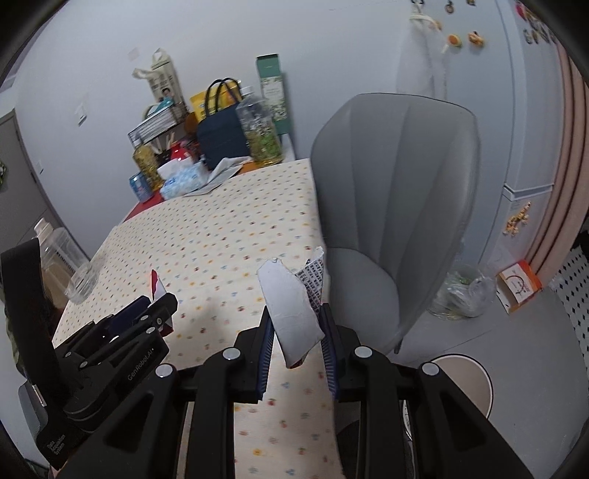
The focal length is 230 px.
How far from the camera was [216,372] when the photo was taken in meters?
0.07

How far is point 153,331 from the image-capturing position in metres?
0.11

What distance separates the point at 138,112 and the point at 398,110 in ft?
3.53

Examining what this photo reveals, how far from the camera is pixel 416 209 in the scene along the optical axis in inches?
16.82

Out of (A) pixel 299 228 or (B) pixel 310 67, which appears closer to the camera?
(A) pixel 299 228

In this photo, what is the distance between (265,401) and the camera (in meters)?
0.18

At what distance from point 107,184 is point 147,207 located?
704 millimetres

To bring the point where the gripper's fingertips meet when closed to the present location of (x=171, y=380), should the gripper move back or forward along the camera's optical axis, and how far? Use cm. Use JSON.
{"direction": "back", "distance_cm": 7.1}

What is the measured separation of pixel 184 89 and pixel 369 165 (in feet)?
2.84

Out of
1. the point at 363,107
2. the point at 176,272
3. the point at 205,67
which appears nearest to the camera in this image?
the point at 176,272

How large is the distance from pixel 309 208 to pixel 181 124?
30.66 inches

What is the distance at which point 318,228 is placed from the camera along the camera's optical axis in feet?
1.23

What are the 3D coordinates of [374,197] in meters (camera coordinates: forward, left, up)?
(0.550, -0.209, 0.143)

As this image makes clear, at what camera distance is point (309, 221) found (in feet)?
1.21

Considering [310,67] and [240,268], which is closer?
[240,268]

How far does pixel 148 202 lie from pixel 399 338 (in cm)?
90.8

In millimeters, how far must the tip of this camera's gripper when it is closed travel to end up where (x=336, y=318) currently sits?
447

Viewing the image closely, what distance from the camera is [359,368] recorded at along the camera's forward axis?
7.1 cm

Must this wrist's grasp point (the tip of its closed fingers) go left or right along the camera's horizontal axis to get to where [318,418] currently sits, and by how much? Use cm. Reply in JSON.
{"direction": "right", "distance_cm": 2.1}

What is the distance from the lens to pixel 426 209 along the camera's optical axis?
1.282 feet

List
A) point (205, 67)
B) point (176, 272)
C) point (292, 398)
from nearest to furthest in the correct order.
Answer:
point (292, 398), point (176, 272), point (205, 67)

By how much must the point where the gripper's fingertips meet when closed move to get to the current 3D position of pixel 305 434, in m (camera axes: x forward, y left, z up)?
(0.019, -0.008, -0.120)

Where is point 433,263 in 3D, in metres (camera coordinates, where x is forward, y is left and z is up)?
(0.361, -0.256, -0.020)

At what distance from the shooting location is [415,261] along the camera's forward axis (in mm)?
442

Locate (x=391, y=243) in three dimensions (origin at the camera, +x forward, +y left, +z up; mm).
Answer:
(554, -253, 23)

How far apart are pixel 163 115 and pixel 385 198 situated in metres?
0.88

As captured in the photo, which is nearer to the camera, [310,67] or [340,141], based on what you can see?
[340,141]
